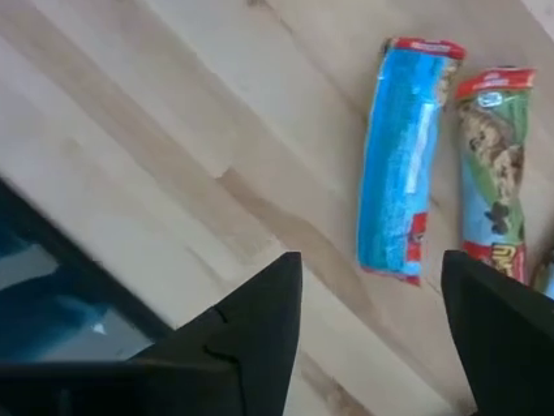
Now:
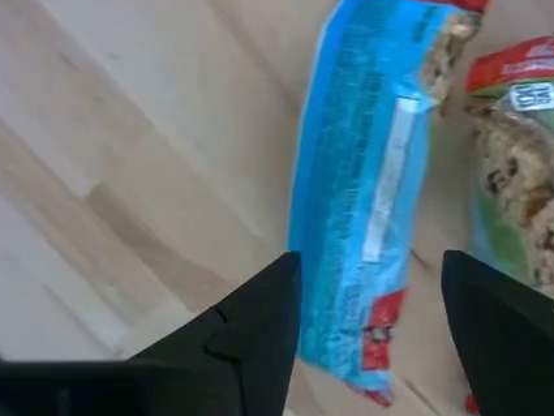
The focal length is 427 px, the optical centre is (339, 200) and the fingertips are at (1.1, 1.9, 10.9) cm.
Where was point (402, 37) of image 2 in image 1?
[423, 72]
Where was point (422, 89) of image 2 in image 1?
[435, 98]
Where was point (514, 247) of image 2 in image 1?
[485, 177]
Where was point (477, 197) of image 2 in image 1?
[465, 152]
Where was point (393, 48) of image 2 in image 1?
[419, 78]
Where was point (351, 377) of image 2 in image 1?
[399, 268]
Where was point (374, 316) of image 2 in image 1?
[413, 226]
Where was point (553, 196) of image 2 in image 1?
[503, 149]
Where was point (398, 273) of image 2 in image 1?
[425, 199]
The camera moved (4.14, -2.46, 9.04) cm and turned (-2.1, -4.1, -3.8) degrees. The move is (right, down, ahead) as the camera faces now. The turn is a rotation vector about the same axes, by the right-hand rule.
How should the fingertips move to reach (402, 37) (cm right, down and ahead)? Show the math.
Match in image 1: (423, 72)
Lens distortion: small
With the camera's turn undone = (423, 72) rotated by (2.1, 4.1, 3.8) degrees = (466, 59)
Parallax in x = 466 - 402 = 64 px
Pixels from centre = 466 - 339 = 127 px
Depth = (focal length · move right - pixels from centre · move ahead) / parallax = (427 · 4.14 - 127 · 9.04) / 64 = (1767.78 - 1148.08) / 64 = 619.7 / 64 = 9.7 cm
Right of the camera = (x - centre x) · depth / focal length = (402 - 339) · 9.7 / 427 = 1.4 cm
Down from the camera = (y - centre y) · depth / focal length = (37 - 200) · 9.7 / 427 = -3.7 cm
From the fingertips = (right, down, depth) - fingertips = (1.4, -3.7, 9.7) - (1.1, 1.9, 10.9) = (0.3, -5.6, -1.2) cm
Between the fingers? no
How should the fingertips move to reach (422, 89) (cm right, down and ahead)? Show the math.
Match in image 1: (435, 98)
Lens distortion: small
With the camera's turn undone = (435, 98) rotated by (2.1, 4.1, 3.8) degrees = (476, 87)
Parallax in x = 476 - 422 = 54 px
Pixels from centre = 476 - 339 = 137 px
Depth = (focal length · move right - pixels from centre · move ahead) / parallax = (427 · 4.14 - 137 · 9.04) / 54 = (1767.78 - 1238.48) / 54 = 529.3 / 54 = 9.8 cm
Right of the camera = (x - centre x) · depth / focal length = (422 - 339) · 9.8 / 427 = 1.9 cm
Down from the camera = (y - centre y) · depth / focal length = (89 - 200) · 9.8 / 427 = -2.5 cm
From the fingertips = (right, down, depth) - fingertips = (1.9, -2.5, 9.8) - (1.1, 1.9, 10.9) = (0.8, -4.4, -1.1) cm
Between the fingers? no
